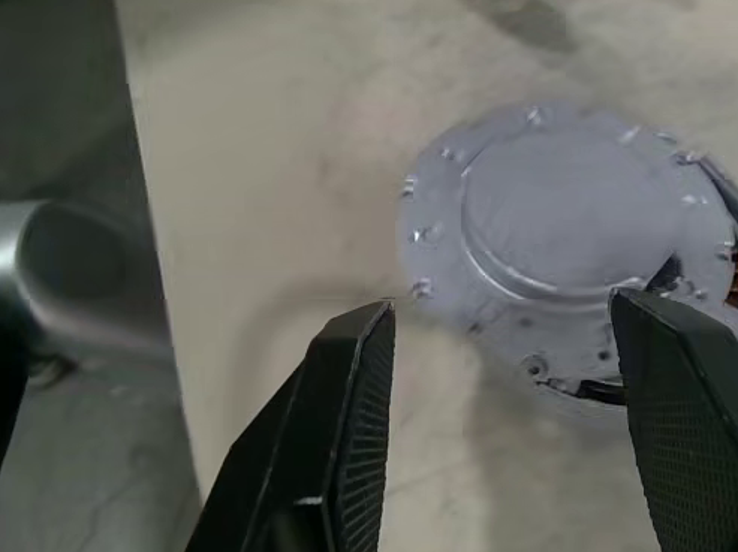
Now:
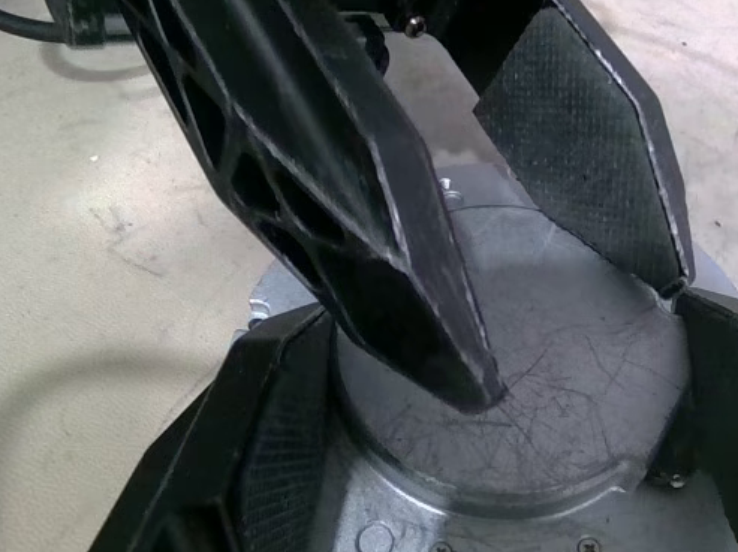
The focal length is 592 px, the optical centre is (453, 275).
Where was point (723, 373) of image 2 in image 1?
on the gripper
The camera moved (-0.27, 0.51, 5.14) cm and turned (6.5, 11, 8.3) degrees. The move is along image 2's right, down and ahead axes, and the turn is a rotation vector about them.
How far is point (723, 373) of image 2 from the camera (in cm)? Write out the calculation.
Match in image 1: it moves with the camera, so can't triangulate
Estimated depth ≈ 8.6 cm
